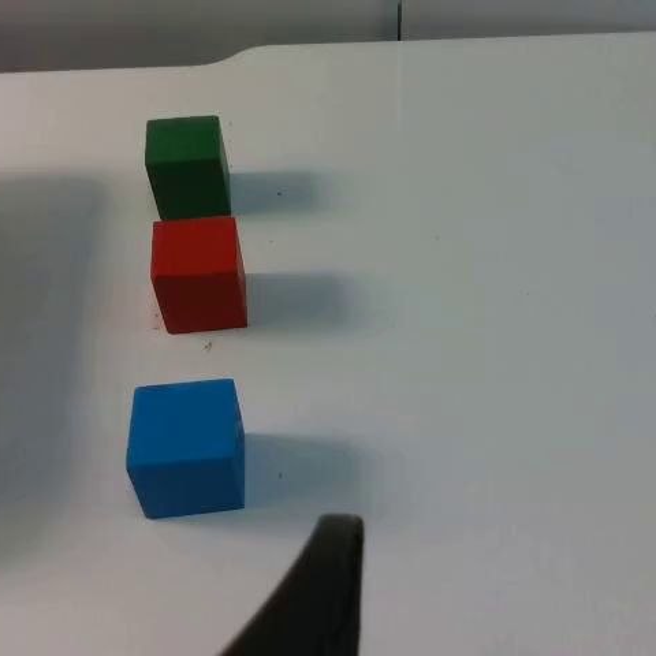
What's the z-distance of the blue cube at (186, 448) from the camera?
About 40.1cm from the camera.

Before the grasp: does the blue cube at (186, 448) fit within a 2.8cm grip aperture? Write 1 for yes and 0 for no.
0

